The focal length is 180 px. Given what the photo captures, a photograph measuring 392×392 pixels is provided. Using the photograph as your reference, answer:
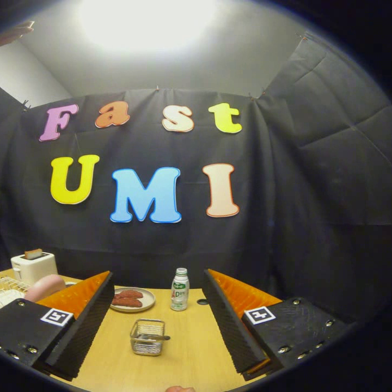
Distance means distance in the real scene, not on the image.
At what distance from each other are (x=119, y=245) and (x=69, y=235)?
0.289m

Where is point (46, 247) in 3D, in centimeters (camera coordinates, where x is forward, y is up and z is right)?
(68.9, -32.6, -80.3)

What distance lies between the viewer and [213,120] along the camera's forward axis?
0.990 metres

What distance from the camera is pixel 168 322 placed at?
1.344 ft

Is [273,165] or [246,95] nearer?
[273,165]

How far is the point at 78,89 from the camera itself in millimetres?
1374

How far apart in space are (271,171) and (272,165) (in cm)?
4.0

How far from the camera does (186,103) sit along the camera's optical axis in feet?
3.284

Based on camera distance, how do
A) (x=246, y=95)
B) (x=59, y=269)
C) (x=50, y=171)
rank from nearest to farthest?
1. (x=59, y=269)
2. (x=50, y=171)
3. (x=246, y=95)

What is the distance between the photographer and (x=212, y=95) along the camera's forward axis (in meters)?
1.044

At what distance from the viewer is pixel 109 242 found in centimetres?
76.9

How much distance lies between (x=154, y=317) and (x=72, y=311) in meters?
0.533

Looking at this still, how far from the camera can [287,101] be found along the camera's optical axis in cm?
76.4

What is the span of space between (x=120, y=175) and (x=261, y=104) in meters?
1.004

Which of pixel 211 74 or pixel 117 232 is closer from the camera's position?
pixel 117 232

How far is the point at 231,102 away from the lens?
3.424ft

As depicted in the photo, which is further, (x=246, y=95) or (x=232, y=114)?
(x=246, y=95)

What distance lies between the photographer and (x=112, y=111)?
3.026 feet

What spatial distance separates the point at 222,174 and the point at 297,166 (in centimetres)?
39.7

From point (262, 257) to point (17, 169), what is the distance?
1.639 m

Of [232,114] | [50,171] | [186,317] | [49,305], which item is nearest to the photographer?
[49,305]

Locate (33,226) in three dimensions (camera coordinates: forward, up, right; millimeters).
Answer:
(692, -194, -916)

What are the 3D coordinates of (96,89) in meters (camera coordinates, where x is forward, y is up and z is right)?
(1.432, 1.425, -1.025)
